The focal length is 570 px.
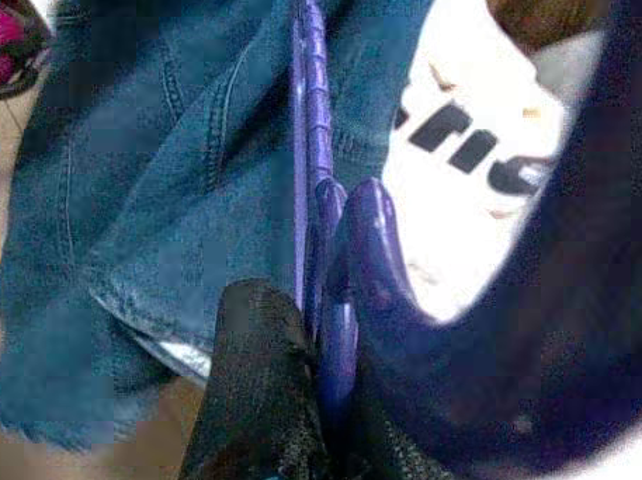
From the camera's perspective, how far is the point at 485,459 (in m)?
0.057

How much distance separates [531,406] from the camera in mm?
53

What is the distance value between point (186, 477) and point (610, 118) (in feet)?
0.177

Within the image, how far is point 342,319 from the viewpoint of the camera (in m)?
0.074

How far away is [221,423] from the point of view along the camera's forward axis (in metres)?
0.062

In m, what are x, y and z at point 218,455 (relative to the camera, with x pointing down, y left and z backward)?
(0.023, 0.011, -0.059)

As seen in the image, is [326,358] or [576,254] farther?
[326,358]

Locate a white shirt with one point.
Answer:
(483, 150)

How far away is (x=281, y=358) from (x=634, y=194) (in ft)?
0.132

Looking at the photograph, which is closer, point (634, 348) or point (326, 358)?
point (634, 348)

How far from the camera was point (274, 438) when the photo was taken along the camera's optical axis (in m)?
0.059

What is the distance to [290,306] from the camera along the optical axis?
7.9 centimetres

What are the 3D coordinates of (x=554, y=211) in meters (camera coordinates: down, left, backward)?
(-0.002, -0.020, -0.051)

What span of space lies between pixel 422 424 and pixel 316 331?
2.3cm

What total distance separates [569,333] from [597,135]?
0.017 m

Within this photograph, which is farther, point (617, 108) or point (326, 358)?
point (326, 358)

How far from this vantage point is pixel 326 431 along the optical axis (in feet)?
0.226

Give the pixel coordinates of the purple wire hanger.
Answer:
(315, 229)

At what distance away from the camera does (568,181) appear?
0.050 m
